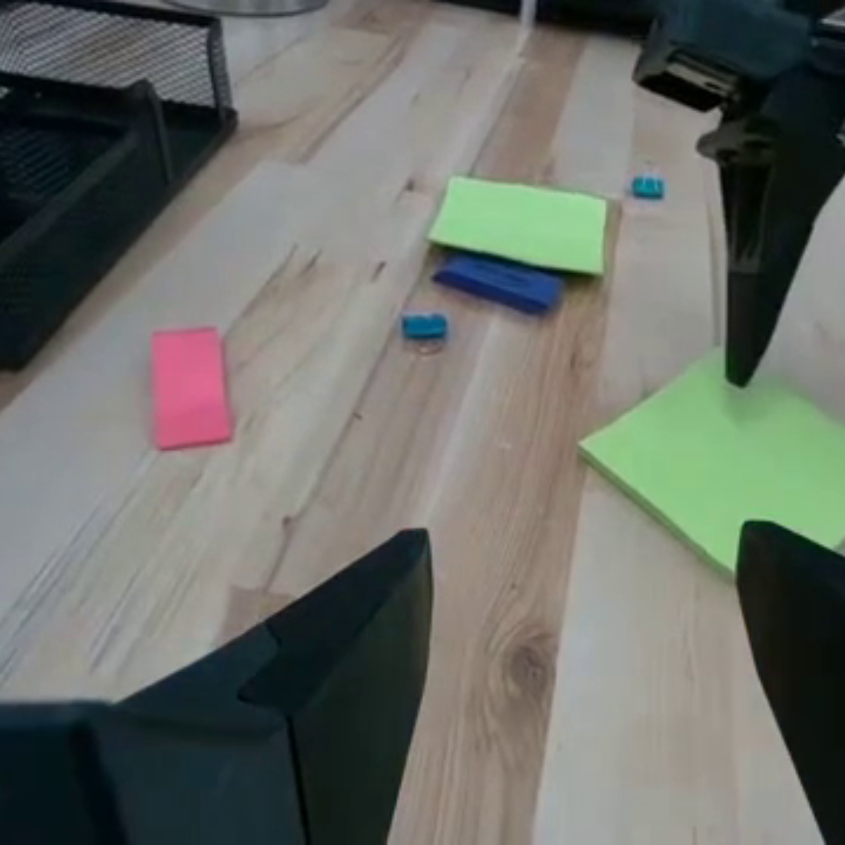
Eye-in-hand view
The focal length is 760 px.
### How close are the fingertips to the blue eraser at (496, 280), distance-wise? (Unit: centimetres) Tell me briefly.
The gap is 21 cm.

